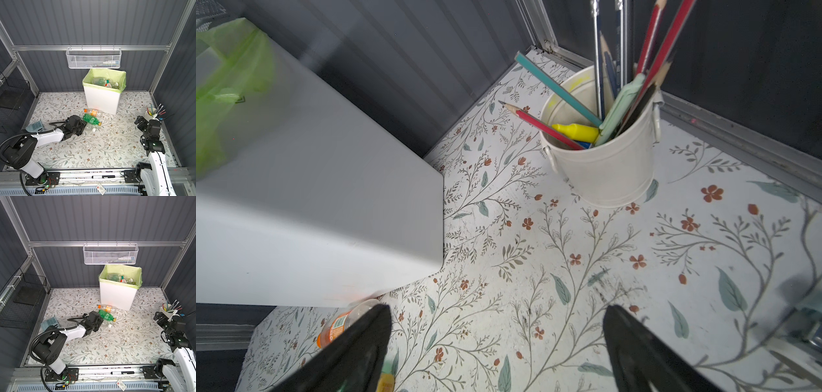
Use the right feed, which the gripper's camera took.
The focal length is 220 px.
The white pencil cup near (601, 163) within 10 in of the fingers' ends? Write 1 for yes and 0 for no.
1
